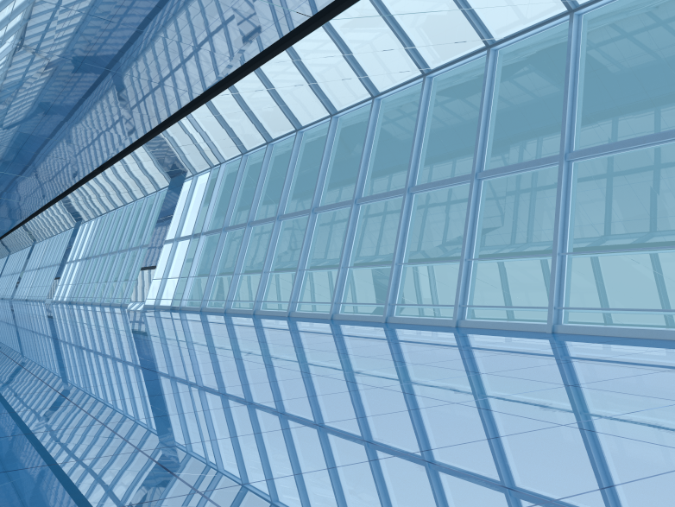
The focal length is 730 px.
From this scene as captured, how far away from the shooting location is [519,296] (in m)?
47.2

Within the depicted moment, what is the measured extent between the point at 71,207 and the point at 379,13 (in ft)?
81.3

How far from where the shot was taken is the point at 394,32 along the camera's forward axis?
30.9ft

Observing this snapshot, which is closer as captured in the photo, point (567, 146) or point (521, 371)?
point (521, 371)

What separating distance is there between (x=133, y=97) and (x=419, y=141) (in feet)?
17.7

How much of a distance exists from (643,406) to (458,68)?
45.4m

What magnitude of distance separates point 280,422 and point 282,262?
33.4 metres

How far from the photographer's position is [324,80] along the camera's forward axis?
12.2 meters

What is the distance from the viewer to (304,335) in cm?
1155

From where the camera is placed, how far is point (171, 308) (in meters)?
24.5

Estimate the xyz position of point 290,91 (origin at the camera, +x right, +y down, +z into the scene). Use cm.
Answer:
(-82, -272, 1258)

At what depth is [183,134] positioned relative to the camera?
1521cm

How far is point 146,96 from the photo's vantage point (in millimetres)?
11784

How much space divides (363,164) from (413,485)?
12.7 m

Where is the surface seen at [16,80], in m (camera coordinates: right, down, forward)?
(-5.30, -2.73, 11.84)

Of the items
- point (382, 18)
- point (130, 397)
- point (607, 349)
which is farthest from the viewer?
point (382, 18)

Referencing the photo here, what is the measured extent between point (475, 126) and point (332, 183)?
12.3 metres

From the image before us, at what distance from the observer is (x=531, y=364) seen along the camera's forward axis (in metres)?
7.05

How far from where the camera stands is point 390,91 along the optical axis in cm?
1538

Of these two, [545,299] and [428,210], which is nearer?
[428,210]

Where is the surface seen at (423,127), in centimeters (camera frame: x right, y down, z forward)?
(166, -234, 1411)

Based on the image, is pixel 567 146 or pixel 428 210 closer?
pixel 567 146

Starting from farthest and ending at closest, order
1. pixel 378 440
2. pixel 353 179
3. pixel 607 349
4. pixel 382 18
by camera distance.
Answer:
1. pixel 353 179
2. pixel 382 18
3. pixel 607 349
4. pixel 378 440
